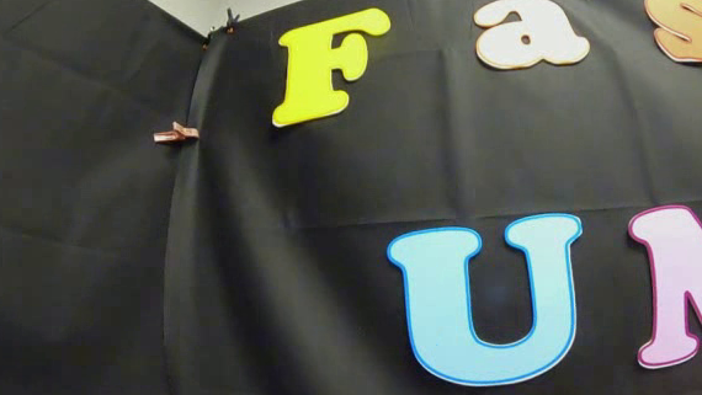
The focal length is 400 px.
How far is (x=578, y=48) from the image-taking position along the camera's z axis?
2.130 ft

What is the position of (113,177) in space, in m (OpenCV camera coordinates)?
(-0.516, -0.058, 0.742)

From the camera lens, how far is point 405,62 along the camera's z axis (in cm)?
81.5

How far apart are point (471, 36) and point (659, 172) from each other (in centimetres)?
50.6

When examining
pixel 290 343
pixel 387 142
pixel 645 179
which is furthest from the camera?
pixel 387 142

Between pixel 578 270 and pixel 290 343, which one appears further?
pixel 290 343

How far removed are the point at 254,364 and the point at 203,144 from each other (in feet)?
1.989

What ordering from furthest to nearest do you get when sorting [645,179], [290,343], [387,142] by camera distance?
1. [387,142]
2. [290,343]
3. [645,179]

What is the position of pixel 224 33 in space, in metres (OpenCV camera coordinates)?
(-0.412, -0.591, 1.109)

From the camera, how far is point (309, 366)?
0.656 metres

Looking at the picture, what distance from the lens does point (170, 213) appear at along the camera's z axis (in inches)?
34.05

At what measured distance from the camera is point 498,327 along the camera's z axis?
0.566m

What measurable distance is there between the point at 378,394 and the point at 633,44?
92.7cm

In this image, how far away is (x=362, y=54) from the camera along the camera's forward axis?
86.0 cm

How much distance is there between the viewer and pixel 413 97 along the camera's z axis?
77.4 cm

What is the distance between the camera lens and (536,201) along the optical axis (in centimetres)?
60.6

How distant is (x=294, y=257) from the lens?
2.505ft

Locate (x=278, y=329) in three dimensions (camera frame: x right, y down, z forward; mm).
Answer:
(-143, 281, 704)

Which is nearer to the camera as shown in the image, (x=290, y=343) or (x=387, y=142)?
(x=290, y=343)

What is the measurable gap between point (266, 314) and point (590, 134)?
717 mm

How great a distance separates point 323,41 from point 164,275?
2.414ft

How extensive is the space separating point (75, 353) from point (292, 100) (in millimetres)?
770
